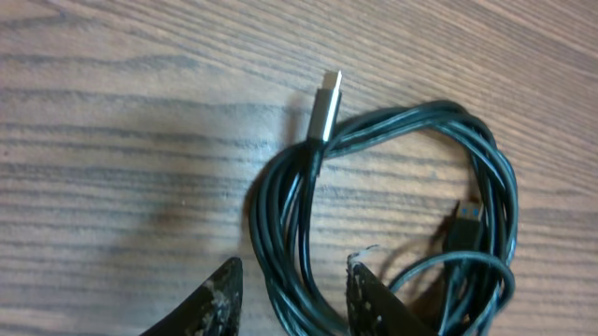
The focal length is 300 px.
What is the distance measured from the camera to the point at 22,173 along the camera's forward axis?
0.119 meters

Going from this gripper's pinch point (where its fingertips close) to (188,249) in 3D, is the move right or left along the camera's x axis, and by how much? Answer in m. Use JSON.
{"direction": "left", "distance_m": 0.049}

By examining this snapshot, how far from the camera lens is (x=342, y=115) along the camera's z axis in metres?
0.159

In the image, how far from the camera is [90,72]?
12.7 cm

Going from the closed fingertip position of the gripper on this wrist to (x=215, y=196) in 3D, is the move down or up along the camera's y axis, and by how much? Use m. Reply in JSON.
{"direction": "up", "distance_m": 0.021}

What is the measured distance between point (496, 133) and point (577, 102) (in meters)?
0.078

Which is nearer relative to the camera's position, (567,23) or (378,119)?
(378,119)

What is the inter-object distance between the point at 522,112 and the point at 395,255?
0.128 meters

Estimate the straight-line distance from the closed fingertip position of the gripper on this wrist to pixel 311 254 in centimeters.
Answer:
5.7

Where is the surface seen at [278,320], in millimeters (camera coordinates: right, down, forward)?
(-9, 67, 134)

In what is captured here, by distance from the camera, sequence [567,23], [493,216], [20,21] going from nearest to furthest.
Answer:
[20,21], [493,216], [567,23]

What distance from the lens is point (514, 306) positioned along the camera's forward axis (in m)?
0.186

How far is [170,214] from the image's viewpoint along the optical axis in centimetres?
13.4

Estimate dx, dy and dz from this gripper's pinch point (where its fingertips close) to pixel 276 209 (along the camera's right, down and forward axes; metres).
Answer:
(-0.009, -0.016, 0.035)

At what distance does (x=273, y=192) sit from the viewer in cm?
13.2

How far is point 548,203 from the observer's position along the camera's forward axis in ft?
0.648

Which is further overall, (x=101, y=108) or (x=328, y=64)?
(x=328, y=64)

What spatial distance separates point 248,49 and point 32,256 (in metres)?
0.126

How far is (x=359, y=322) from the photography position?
79 millimetres

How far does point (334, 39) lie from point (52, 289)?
0.170 m

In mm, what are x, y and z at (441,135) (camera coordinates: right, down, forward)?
(82, -19, 175)

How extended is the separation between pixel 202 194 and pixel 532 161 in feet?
0.669

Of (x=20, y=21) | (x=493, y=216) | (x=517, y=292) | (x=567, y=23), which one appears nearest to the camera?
(x=20, y=21)

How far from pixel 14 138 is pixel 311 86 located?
0.419 ft

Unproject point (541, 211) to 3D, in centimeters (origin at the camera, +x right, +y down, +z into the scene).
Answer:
(15.7, 2.8, 19.6)

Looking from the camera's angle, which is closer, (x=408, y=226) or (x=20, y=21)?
(x=20, y=21)

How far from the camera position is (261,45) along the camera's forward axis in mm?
148
